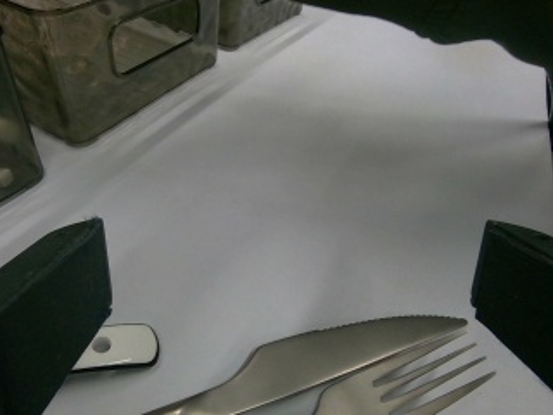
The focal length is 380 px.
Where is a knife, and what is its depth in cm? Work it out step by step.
Position in the image: (299, 362)
Endpoints: (294, 336), (312, 386)
Apparent size = sqrt((312 - 294)^2 + (386 - 336)^2) = 53 px
Real size: about 2.0 cm
Distance = focal length * real size / apparent size = 380 * 2.0 / 53 = 14.3 cm
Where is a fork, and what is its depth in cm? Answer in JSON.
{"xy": [365, 393], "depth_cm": 14.1}
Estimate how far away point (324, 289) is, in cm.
17.3
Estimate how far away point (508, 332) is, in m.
0.072
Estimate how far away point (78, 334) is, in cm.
7.6
